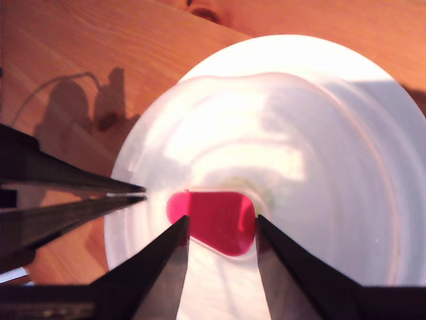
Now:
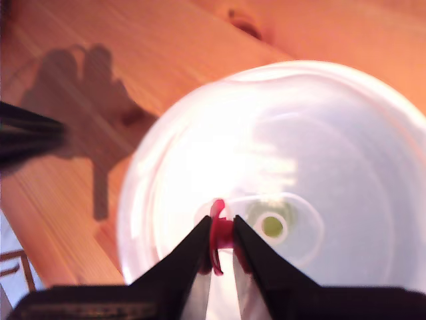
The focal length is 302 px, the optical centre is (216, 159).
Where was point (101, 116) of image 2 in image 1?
[79, 125]
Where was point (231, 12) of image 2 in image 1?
[189, 1]
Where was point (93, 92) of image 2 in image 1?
[70, 103]
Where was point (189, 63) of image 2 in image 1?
[154, 59]
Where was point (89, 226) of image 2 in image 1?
[79, 237]
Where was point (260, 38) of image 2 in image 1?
[219, 21]
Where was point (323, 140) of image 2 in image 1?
[289, 116]
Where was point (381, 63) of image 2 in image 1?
[341, 26]
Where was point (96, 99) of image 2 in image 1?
[74, 109]
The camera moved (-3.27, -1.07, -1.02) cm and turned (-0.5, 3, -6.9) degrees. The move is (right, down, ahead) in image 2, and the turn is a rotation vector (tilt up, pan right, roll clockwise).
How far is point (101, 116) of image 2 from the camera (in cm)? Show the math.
Same point in image 1: (79, 125)
Lens distortion: small
With the camera's turn undone = (79, 125) rotated by (0.5, -3, 6.9) degrees = (65, 104)
Parallax in x = 65 - 101 = -36 px
Pixels from centre = 65 - 216 = -151 px
Depth = (focal length × move right - pixels from centre × move ahead) / parallax = (302 × (-3.27) - (-151) × (-1.02)) / (-36) = (-987.54 - 154.02) / (-36) = -1141.56 / (-36) = 31.7 cm
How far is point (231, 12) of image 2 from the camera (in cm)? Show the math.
Same point in image 1: (189, 1)
Lens distortion: small
With the camera's turn undone = (189, 1) rotated by (0.5, -3, 6.9) degrees = (192, -6)
Parallax in x = 192 - 231 = -39 px
Pixels from centre = 192 - 216 = -24 px
Depth = (focal length × move right - pixels from centre × move ahead) / parallax = (302 × (-3.27) - (-24) × (-1.02)) / (-39) = (-987.54 - 24.48) / (-39) = -1012.02 / (-39) = 25.9 cm
